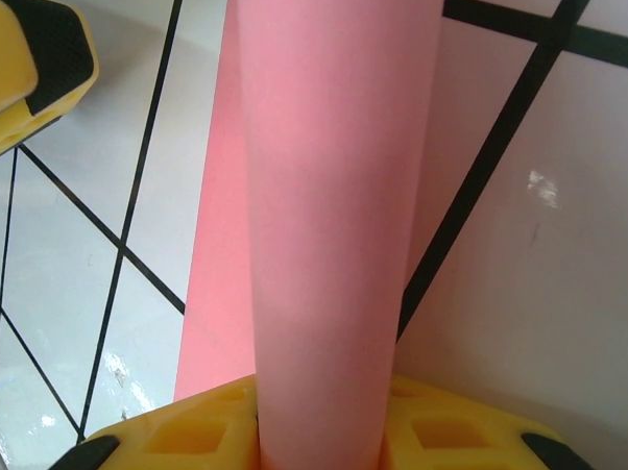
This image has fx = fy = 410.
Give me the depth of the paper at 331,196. ~4.6 cm
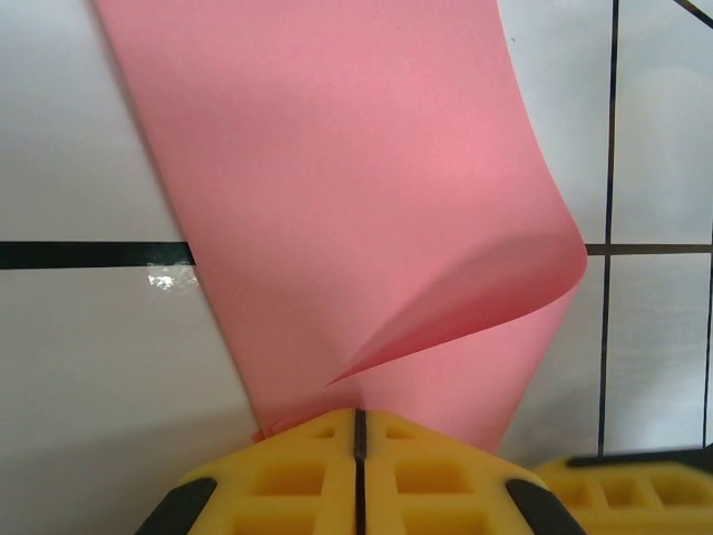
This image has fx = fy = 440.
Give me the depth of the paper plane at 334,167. ~9.1 cm
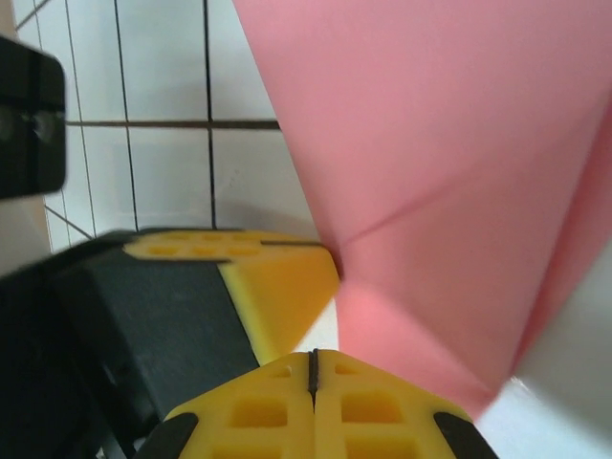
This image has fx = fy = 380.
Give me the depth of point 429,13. ~9.1 cm
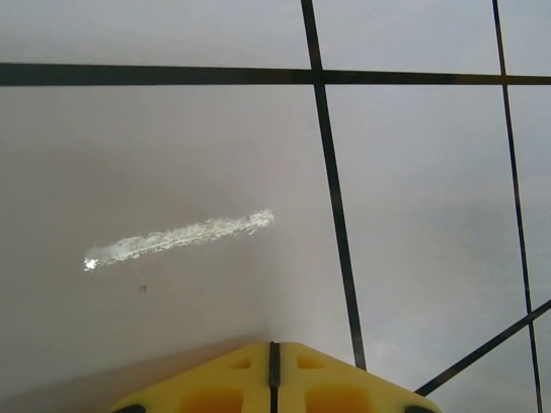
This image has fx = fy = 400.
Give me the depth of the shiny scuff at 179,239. ~8.5 cm
